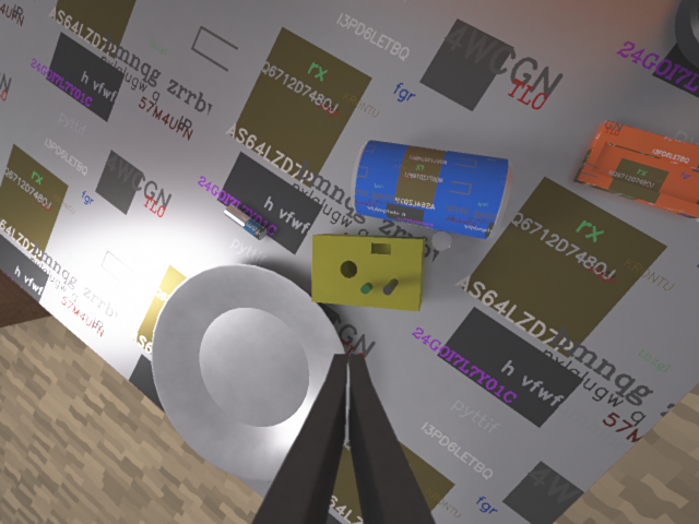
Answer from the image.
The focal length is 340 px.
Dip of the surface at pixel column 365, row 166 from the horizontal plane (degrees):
11°
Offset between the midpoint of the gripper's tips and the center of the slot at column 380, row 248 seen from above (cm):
4.2 cm
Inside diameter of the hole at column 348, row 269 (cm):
1.7 cm
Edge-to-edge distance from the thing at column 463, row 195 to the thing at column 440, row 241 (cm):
1.3 cm
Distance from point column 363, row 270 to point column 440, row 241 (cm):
8.1 cm
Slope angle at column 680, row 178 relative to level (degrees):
0°
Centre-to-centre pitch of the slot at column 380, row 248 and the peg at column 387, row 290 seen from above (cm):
3.3 cm
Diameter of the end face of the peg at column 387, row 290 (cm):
0.7 cm
